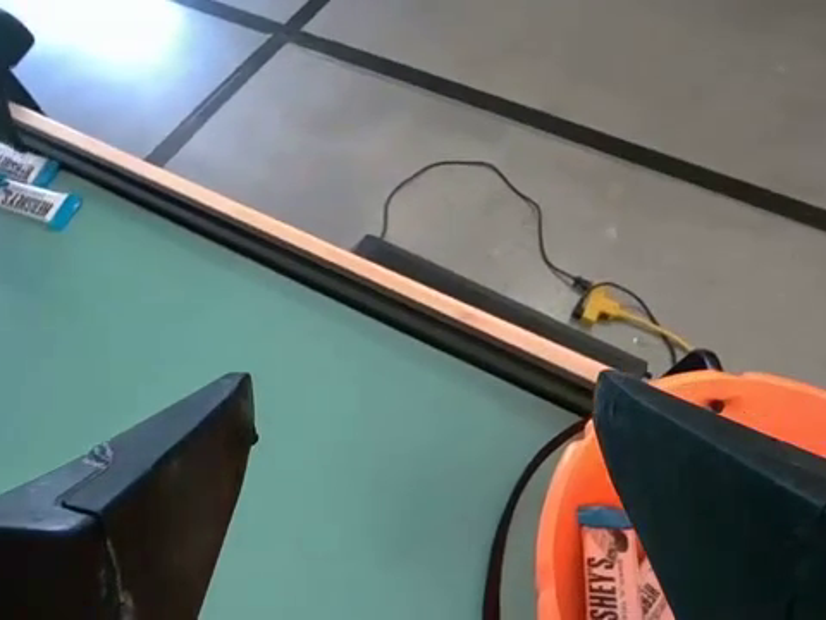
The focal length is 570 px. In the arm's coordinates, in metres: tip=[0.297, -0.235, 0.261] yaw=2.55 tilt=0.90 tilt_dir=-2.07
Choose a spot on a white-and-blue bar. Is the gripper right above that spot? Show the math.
White-and-blue bar: at (618, 560)
Spot straight below the gripper: (449, 567)
Error right in the image ≈ 0.095 m
Error up in the image ≈ 0.001 m
Image right, in the arm's axes = (cos(yaw), sin(yaw)) = (cos(2.55), sin(2.55)) = (-0.830, 0.558)
Image up, in the arm's axes = (-sin(yaw), cos(yaw)) = (-0.558, -0.830)
Move = error right · image right + error up · image up = 0.095 · (-0.830, 0.558) + 0.001 · (-0.558, -0.830) = (-0.079, 0.052) m
Target = tip + move = (0.297, -0.235) + (-0.079, 0.052) = (0.218, -0.183) m
Distance to move = √((-0.079)² + 0.052²) = 0.095 m
Lined up (within 0.02 m)? 0.095 ≥ 0.02, so no
